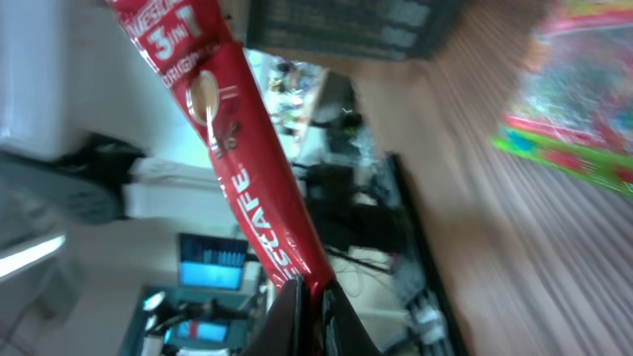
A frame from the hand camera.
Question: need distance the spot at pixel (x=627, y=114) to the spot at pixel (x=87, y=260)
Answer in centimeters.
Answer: roughly 413.3 cm

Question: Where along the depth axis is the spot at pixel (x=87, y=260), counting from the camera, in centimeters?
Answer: The spot at pixel (x=87, y=260) sits about 331.6 cm away.

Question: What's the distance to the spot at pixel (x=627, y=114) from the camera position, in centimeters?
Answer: The spot at pixel (x=627, y=114) sits about 18.7 cm away.

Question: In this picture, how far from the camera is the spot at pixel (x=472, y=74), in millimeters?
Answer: That's 378 mm.

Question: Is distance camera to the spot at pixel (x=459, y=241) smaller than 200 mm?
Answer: no

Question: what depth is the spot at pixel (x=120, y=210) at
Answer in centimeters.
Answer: Roughly 33.2 cm.

